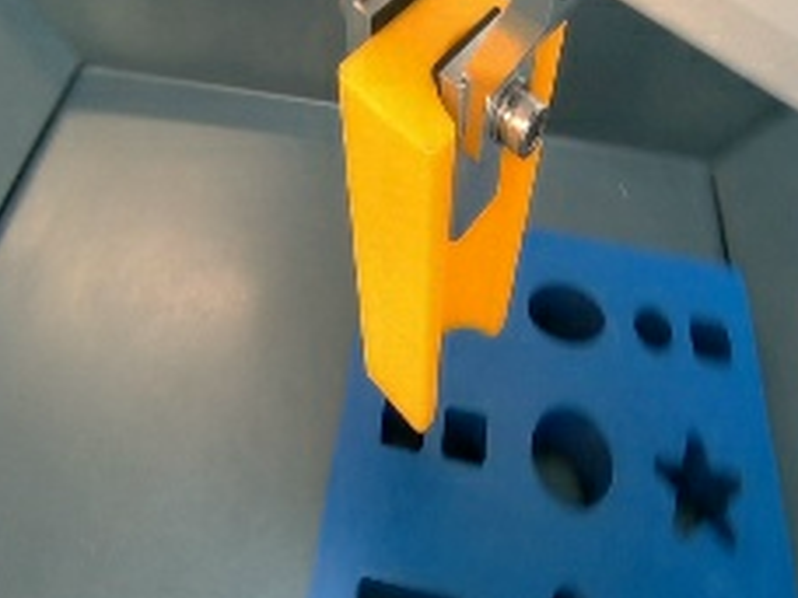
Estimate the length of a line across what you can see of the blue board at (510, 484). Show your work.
Actual span ≈ 23.1 cm
Endpoints: (330, 484), (778, 484)
Apparent span = 778 - 330 = 448 px
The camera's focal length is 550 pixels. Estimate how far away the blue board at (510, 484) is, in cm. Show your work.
Depth = focal length * actual span / apparent span = 550 * 23.1 / 448 = 28.4 cm
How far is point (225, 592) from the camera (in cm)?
29.9
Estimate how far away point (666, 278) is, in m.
0.333
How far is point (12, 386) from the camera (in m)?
0.346
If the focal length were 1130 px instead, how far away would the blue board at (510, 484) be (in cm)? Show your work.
Depth = focal length * actual span / apparent span = 1130 * 23.1 / 448 = 58.3 cm
